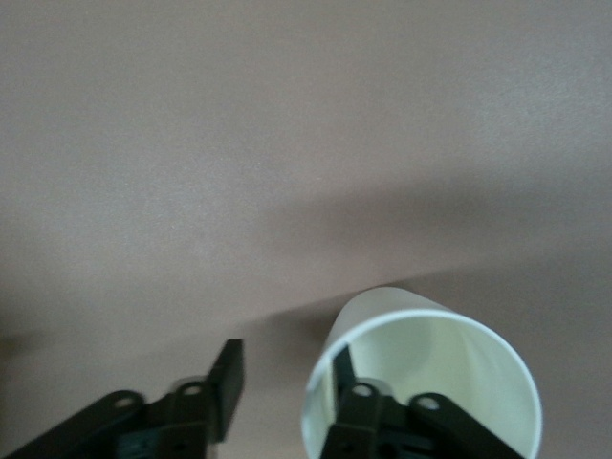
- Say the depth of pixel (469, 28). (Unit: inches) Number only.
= 8
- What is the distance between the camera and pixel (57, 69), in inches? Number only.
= 8
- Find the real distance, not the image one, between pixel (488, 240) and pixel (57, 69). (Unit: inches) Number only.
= 10
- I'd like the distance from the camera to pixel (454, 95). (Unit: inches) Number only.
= 8
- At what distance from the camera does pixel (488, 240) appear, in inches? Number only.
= 8
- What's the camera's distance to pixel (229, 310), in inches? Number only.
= 8
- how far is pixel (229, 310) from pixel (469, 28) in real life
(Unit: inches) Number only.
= 8
